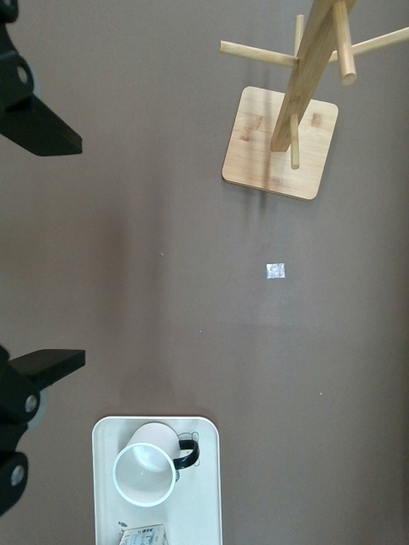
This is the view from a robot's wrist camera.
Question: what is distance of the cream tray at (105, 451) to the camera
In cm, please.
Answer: 56.6

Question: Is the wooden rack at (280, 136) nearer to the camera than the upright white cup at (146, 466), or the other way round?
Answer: wooden rack

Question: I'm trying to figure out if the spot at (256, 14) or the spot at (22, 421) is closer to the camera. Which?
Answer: spot at (22, 421)

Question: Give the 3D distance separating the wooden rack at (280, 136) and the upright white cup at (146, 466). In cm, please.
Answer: 57.6

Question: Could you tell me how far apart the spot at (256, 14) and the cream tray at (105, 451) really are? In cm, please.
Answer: 78.9

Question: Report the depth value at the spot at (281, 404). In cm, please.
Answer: 54.8

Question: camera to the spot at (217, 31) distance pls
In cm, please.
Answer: 55.7

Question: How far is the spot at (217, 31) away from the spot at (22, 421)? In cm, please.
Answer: 65.3

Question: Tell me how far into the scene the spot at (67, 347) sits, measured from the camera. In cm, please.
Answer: 57.4

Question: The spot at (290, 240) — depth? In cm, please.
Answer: 54.7

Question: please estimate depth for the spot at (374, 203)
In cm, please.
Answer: 53.6

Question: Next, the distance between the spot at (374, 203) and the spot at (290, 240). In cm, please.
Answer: 14.7

